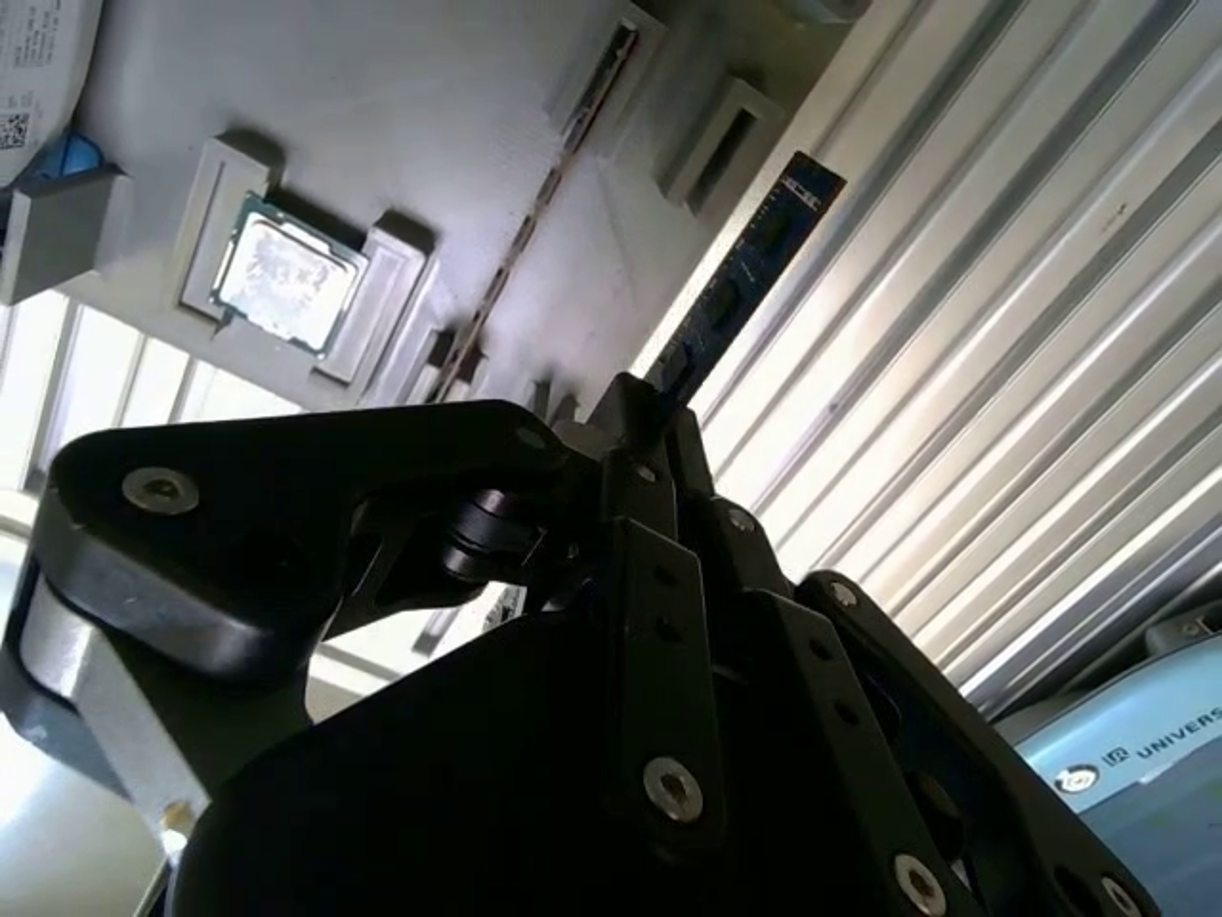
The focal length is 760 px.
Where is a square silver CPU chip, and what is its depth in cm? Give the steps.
Location: (287, 277)
Edges: (228, 250), (347, 301)
Size in the image = sqrt((347 - 228)^2 + (301 - 250)^2) = 129 px
True size: about 3.6 cm
Distance from the camera = focal length * true size / size in the image = 760 * 3.6 / 129 = 21.2 cm
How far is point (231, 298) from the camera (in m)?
0.223
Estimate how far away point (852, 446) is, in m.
0.272
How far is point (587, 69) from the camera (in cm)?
20.4
